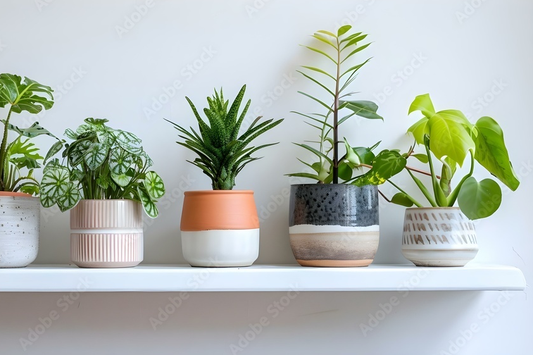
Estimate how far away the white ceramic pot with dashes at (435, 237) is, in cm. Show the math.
Edges: (401, 238), (476, 238)
Actual size ≈ 14.0 cm
Size in pixels = 476 − 401 = 75 px
Focal length ≈ 480 px
Depth = focal length × actual size / size in pixels = 480 × 14.0 / 75 = 89.6 cm
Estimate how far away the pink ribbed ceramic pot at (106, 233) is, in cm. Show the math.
Edges: (70, 234), (143, 234)
Actual size ≈ 13.1 cm
Size in pixels = 143 − 70 = 73 px
Depth = focal length × actual size / size in pixels = 480 × 13.1 / 73 = 86.1 cm
